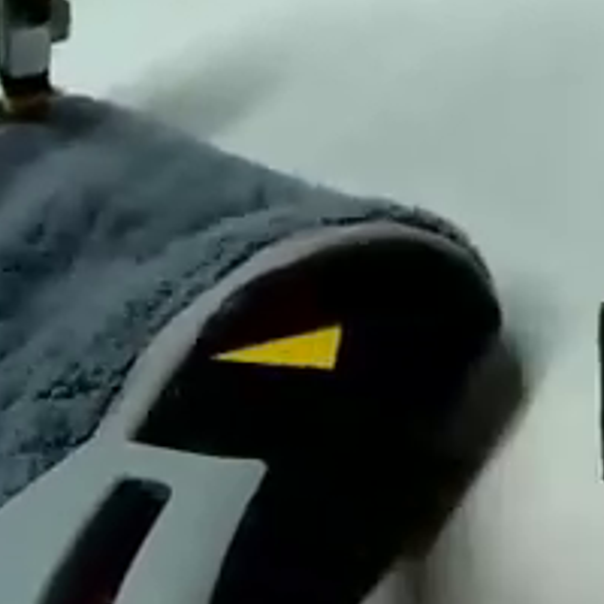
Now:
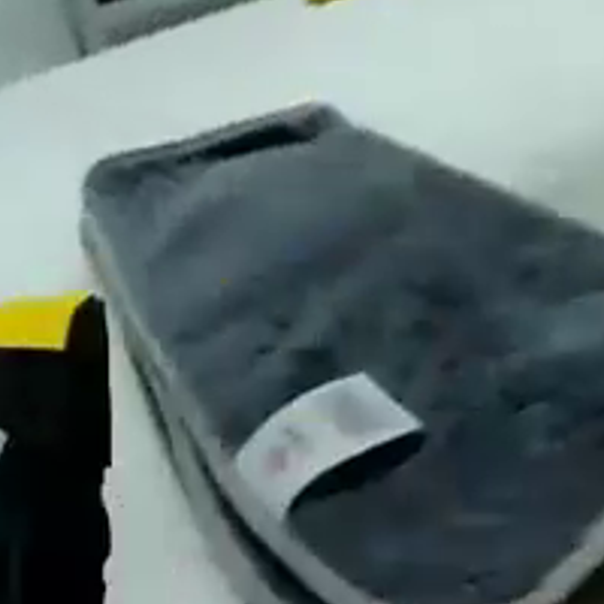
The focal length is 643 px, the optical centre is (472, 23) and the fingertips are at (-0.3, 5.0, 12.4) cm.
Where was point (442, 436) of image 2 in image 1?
out of view
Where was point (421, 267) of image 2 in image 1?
[27, 235]
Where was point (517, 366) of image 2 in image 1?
[54, 353]
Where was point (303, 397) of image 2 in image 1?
out of view
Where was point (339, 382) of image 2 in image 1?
out of view
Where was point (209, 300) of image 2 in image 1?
out of view
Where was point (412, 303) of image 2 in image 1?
out of view
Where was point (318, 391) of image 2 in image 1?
out of view
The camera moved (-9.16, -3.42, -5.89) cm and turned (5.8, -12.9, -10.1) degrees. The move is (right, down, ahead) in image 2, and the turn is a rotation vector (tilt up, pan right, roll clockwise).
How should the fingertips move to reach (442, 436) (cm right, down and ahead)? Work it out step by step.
Match in image 1: out of view, so can't triangulate
Depth ≈ 15.0 cm
Right of the camera ≈ -0.8 cm
Down from the camera ≈ 11.3 cm
From the fingertips = (right, down, depth) − fingertips = (-0.8, 11.3, 15.0) − (-0.3, 5.0, 12.4) = (-0.5, 6.3, 2.6) cm
Between the fingers? no
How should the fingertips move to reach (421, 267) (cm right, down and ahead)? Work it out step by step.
Match in image 1: (27, 235)
Lens distortion: too large to triangulate
Depth ≈ 23.7 cm
Right of the camera ≈ -2.0 cm
Down from the camera ≈ 9.5 cm
From the fingertips = (right, down, depth) − fingertips = (-2.0, 9.5, 23.7) − (-0.3, 5.0, 12.4) = (-1.7, 4.5, 11.3) cm
Between the fingers? no
